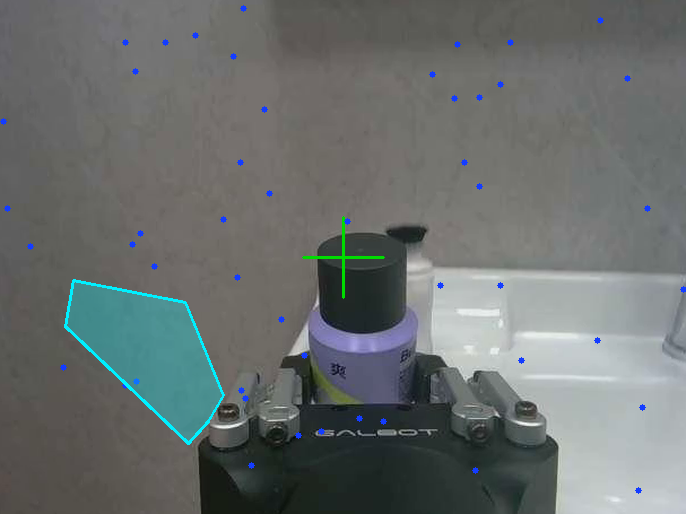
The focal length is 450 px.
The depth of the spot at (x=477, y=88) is four hundred eighty-six millimetres.
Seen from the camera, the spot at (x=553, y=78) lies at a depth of four hundred seventy-five millimetres.
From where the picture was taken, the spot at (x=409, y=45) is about four hundred eighty-five millimetres away.
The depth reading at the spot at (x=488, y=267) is five hundred twenty-nine millimetres.
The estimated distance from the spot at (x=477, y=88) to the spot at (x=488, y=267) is two hundred one millimetres.
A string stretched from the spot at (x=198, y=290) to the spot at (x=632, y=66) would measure five hundred fifty-nine millimetres.
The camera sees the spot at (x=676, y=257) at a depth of five hundred five millimetres.
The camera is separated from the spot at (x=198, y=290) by five hundred eighty-three millimetres.
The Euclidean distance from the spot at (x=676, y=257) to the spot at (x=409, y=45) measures three hundred eighty-two millimetres.
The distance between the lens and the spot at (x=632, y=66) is four hundred sixty-four millimetres.
